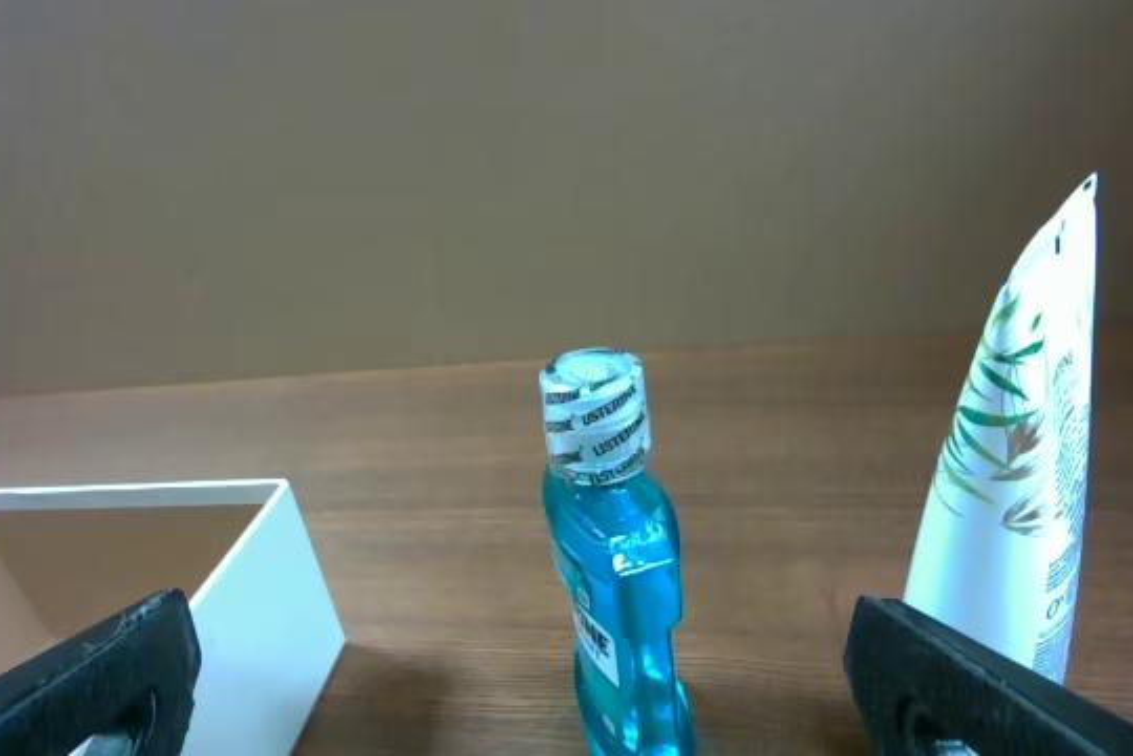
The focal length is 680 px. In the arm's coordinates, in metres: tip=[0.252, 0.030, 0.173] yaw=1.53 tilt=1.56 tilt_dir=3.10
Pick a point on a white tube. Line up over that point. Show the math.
White tube: pixel (1008, 473)
Where the gripper would land: below the image
Error right in the image ~ 0.108 m
Error up in the image ~ 0.065 m
Image right, in the arm's axes = (cos(yaw), sin(yaw)) = (cos(1.53), sin(1.53)) = (0.041, 0.999)
Image up, in the arm's axes = (-sin(yaw), cos(yaw)) = (-0.999, 0.041)
Move = error right * image right + error up * image up = 0.108 * (0.041, 0.999) + 0.065 * (-0.999, 0.041) = (-0.061, 0.111) m
Goal = tip + move = (0.252, 0.030) + (-0.061, 0.111) = (0.191, 0.141) m
Length of the move = sqrt((-0.061)**2 + 0.111**2) = 0.127 m
Lined up before moving (within 0.02 m)? 0.127 >= 0.02, so no
